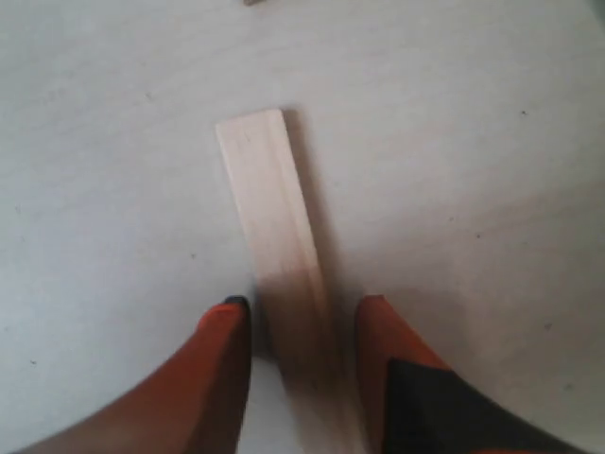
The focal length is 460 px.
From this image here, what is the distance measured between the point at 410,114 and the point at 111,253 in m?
0.09

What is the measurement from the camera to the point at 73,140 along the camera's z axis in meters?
0.12

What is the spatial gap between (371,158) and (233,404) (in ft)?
0.23

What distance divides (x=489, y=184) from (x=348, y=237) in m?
0.04

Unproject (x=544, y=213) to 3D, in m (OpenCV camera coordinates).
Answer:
(0.068, 0.002, 0.131)

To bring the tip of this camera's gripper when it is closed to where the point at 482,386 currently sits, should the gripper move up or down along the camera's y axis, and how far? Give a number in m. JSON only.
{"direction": "down", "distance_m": 0.019}

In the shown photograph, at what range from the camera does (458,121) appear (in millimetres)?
129

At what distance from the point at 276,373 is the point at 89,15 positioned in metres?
0.11

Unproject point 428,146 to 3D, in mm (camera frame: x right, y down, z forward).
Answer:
(35, -17, 129)

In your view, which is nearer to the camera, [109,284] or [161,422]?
[161,422]

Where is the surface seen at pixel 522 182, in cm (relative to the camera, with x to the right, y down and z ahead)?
(6.1, -0.7, 13.0)

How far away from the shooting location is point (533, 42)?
0.421ft

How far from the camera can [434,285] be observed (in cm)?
13.0

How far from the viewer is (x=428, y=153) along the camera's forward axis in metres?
0.13

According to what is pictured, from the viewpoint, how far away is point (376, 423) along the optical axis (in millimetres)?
98

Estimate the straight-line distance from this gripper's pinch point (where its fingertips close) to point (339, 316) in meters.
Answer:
0.01

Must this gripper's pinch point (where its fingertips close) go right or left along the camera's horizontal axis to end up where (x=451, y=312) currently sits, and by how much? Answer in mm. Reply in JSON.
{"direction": "right", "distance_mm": 40}

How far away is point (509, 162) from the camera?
13.0 centimetres

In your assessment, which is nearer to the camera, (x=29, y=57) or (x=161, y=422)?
(x=161, y=422)

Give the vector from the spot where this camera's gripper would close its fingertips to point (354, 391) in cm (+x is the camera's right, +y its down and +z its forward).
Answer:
(1.3, 1.9, 0.8)

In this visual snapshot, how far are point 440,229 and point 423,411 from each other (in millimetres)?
68

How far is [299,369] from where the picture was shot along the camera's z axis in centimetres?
12.5

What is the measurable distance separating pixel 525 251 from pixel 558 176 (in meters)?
0.02

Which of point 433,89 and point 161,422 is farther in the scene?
point 433,89

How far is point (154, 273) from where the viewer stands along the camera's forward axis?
0.418 ft
